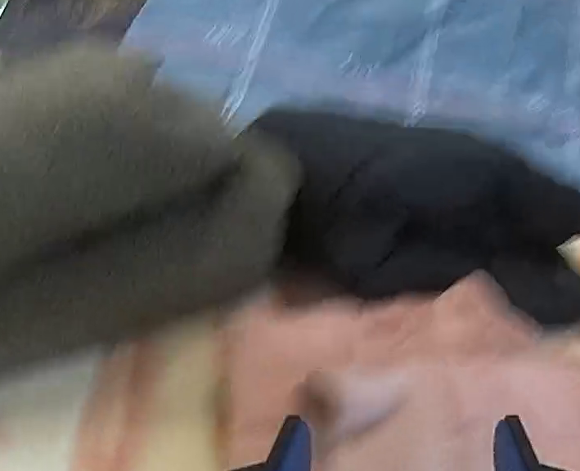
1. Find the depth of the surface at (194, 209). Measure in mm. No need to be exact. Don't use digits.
two hundred fifty-three millimetres
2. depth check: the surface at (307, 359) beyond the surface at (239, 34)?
no
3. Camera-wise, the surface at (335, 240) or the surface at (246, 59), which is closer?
the surface at (335, 240)
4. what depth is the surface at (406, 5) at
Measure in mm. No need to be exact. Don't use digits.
eight hundred thirty-seven millimetres
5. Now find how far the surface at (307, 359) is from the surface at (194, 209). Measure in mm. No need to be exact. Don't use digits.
ninety-five millimetres
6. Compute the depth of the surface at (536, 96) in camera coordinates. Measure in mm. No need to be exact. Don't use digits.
eight hundred thirty-two millimetres
